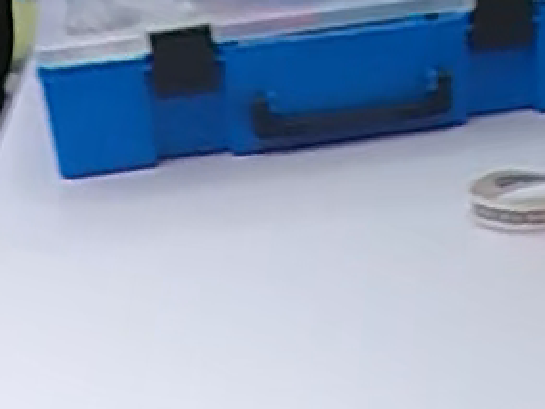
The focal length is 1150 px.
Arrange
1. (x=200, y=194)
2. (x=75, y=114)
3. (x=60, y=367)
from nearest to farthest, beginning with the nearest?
(x=200, y=194), (x=75, y=114), (x=60, y=367)

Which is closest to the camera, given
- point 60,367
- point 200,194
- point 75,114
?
point 200,194

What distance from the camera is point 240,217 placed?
0.642 m

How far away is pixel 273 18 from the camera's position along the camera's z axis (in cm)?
66.0

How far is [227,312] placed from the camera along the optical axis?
2.353 ft

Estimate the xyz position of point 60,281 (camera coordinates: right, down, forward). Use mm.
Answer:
(-136, 49, 735)

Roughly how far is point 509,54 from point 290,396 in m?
0.260

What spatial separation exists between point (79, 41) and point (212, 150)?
0.337 ft

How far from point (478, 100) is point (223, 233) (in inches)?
6.96

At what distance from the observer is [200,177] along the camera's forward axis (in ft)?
2.131

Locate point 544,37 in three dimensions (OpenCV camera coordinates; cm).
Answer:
(16.1, -9.9, 68.0)

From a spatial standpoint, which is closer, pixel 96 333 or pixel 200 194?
pixel 200 194

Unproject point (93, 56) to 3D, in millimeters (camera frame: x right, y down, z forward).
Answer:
(-103, -85, 663)

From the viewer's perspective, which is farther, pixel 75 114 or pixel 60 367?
pixel 60 367

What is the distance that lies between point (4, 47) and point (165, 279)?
3.190ft

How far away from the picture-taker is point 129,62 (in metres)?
0.659

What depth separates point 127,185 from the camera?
0.669 m

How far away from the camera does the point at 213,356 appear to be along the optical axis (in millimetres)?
747

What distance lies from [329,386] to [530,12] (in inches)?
10.39

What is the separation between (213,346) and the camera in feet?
2.432

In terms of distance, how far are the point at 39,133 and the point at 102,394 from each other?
20.4 centimetres

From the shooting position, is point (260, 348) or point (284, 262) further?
point (260, 348)

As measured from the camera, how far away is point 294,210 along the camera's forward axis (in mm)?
648
